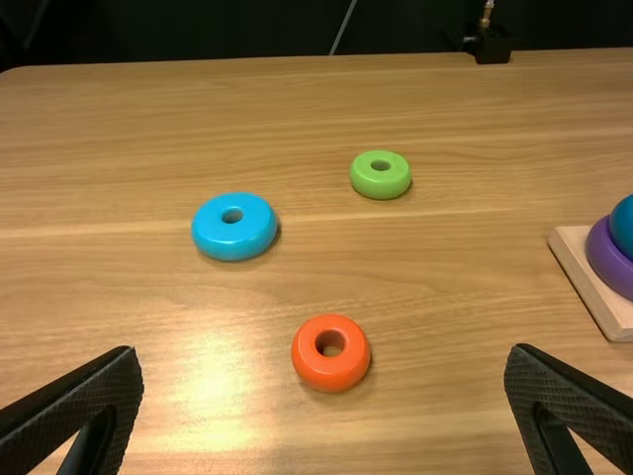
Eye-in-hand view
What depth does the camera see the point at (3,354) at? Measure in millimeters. roughly 228 millimeters
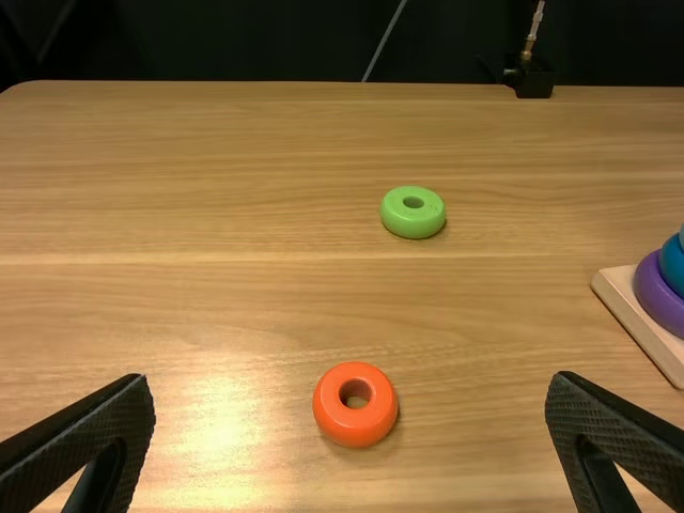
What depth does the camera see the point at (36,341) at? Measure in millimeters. roughly 252 millimeters
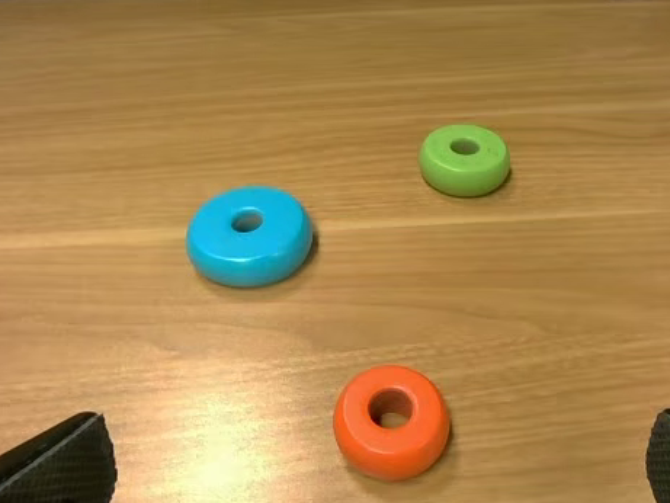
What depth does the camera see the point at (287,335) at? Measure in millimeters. roughly 261 millimeters
